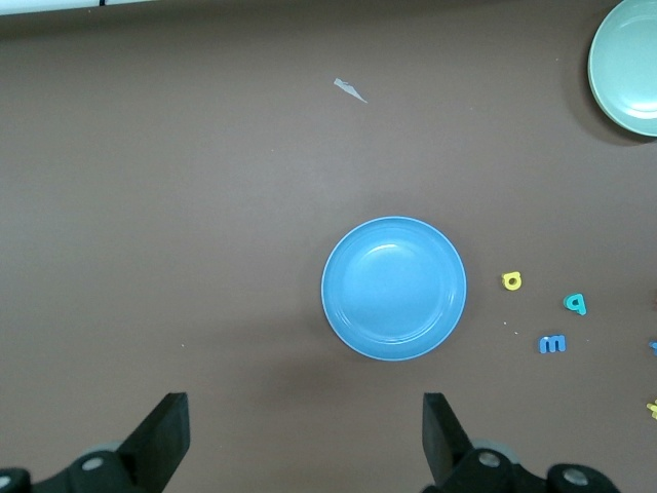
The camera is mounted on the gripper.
Q: The point at [452, 150] — depth? Measure in m.
A: Approx. 0.557 meters
Q: Give me the depth of the point at [335, 69]. Measure in m.
A: Approx. 0.549 meters
Q: Quick one: depth of the point at [281, 190]? Measure in m.
A: Approx. 0.556 meters
Q: If you stretched a string from the point at [639, 390] straight to the point at [308, 265], how long would it be? Measure in m.
A: Approx. 0.516 meters
Q: I want to know how far the point at [114, 341] is from the camera. Measure in m.
A: Approx. 0.561 meters
